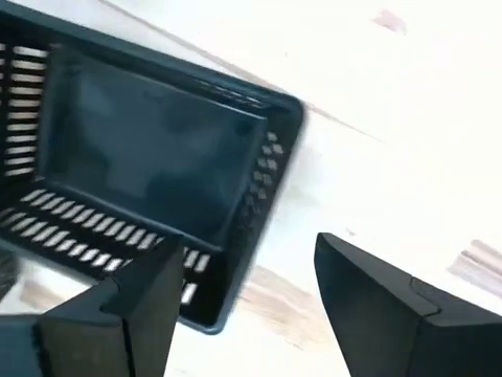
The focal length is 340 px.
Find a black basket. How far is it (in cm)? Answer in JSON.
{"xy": [118, 148], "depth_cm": 21.3}
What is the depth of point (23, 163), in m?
0.216
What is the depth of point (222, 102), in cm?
18.7
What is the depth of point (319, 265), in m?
0.103
